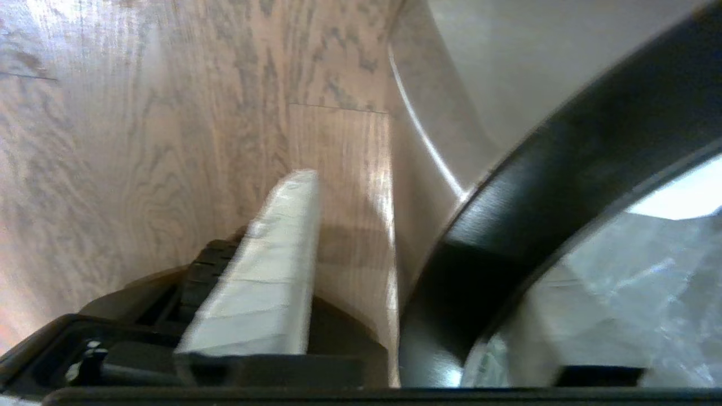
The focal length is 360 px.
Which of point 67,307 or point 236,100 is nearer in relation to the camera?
point 236,100

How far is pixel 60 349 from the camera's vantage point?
32.4 cm

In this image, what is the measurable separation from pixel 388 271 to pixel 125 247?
38.6cm

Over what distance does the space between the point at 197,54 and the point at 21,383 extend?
33.0cm

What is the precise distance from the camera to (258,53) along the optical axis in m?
0.372

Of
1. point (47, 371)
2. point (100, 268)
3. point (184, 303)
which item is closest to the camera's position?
point (47, 371)

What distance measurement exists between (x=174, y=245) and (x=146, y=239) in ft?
0.134

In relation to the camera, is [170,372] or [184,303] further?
[184,303]

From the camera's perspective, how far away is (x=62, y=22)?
0.372 m

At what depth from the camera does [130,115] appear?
0.421 m

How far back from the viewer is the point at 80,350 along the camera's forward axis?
33.5 cm

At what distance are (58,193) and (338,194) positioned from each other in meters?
0.384

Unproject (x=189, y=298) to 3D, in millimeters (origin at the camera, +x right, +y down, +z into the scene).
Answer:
(-190, 104, 399)

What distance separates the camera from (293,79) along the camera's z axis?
1.255 feet

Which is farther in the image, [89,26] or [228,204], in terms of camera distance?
[228,204]

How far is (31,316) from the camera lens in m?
0.628

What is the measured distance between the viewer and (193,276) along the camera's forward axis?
413mm

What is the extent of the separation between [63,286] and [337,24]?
60.0 cm

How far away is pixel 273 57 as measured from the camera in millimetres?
373

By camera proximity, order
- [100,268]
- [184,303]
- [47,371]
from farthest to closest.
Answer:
[100,268], [184,303], [47,371]

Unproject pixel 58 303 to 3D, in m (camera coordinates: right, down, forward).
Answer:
(-0.512, 0.168, 0.606)

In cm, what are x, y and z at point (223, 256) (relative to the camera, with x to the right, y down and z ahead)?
(-16.8, 6.3, 43.9)

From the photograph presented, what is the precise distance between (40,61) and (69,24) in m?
0.063
